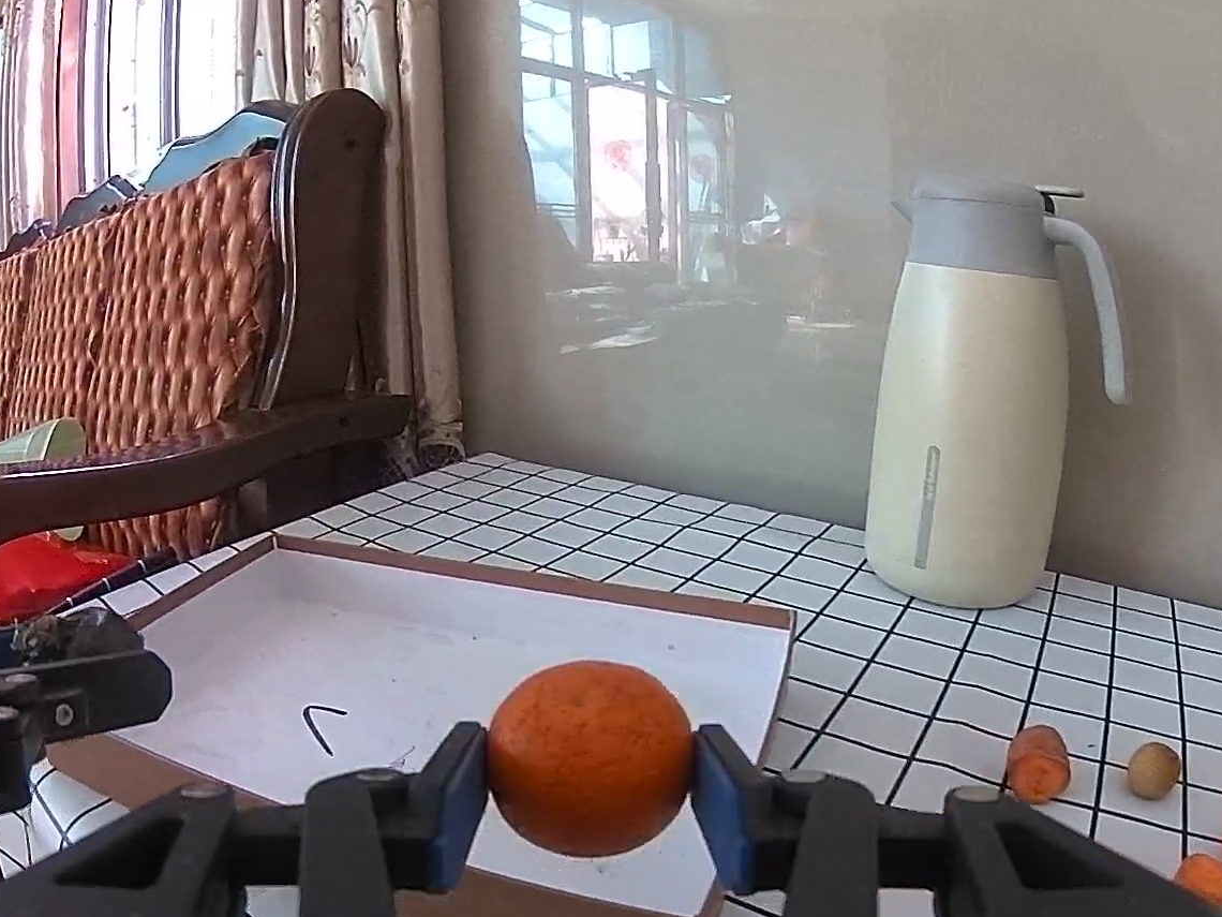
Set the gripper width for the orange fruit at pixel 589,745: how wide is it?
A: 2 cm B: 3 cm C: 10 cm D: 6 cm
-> B
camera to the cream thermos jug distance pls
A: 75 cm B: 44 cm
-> B
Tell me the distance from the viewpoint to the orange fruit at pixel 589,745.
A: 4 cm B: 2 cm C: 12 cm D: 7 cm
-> C
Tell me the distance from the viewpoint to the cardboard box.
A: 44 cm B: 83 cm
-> A
